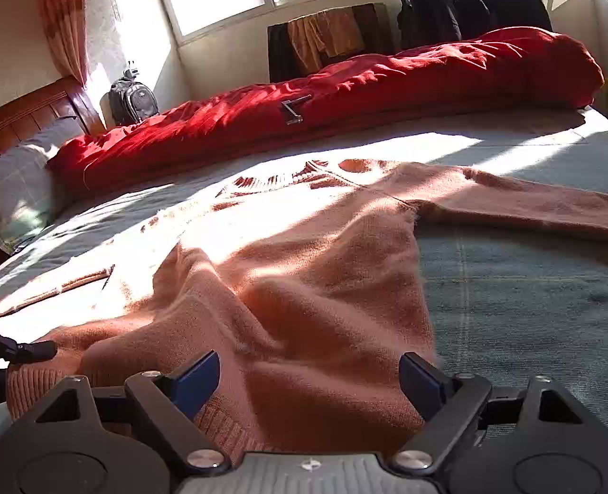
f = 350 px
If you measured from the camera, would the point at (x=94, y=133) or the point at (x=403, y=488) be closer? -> The point at (x=403, y=488) is closer.
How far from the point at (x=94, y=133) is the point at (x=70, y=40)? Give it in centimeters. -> The distance is about 54.7 cm.
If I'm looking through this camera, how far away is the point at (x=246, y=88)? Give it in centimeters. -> Somewhere near 112.9 cm.
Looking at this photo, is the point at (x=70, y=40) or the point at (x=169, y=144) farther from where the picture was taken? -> Looks like the point at (x=70, y=40).
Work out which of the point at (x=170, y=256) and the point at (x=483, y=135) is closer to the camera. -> The closer one is the point at (x=170, y=256).
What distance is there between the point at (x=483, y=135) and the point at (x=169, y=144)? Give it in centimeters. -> Best guess: 80.4 cm.
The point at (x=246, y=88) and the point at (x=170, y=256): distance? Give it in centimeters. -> Looks like 87.1 cm.
